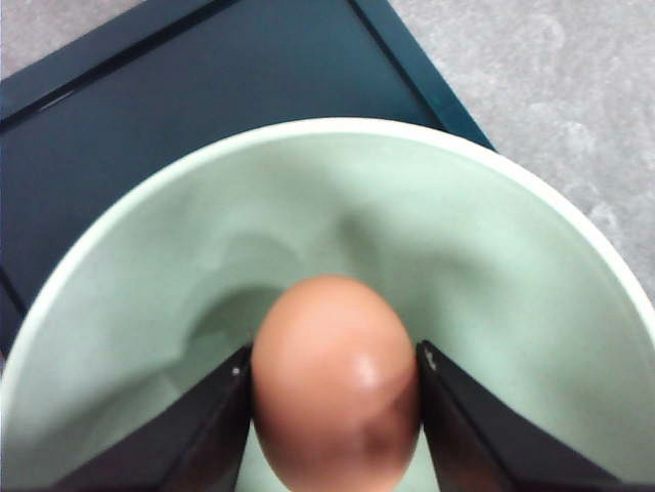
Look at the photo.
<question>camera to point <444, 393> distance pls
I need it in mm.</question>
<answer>Maybe 98 mm.</answer>
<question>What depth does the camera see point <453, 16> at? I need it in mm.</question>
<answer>About 172 mm from the camera.</answer>
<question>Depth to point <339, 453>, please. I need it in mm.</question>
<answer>Its depth is about 101 mm.</answer>
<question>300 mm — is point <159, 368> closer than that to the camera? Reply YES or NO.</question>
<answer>YES</answer>
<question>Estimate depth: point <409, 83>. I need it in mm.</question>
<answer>161 mm or so.</answer>
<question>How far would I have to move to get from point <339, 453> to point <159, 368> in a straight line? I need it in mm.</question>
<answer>approx 55 mm</answer>
